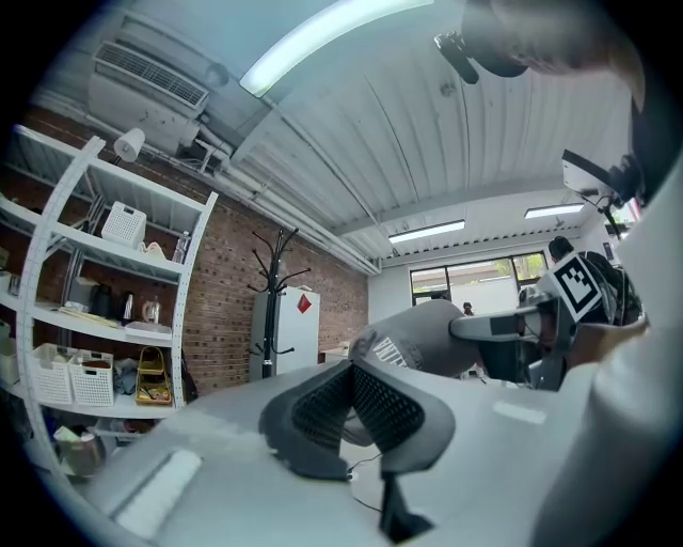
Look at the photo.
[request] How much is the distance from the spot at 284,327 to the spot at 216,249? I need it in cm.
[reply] 109cm.
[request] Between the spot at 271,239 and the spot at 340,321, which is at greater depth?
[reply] The spot at 340,321.
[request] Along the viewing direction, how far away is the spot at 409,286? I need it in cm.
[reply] 383cm.
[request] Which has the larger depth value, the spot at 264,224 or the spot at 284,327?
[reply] The spot at 264,224.
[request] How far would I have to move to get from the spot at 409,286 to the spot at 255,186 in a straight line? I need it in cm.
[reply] 368cm.
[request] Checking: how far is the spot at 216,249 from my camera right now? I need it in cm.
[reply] 140cm.
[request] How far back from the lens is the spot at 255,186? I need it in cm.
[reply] 141cm.
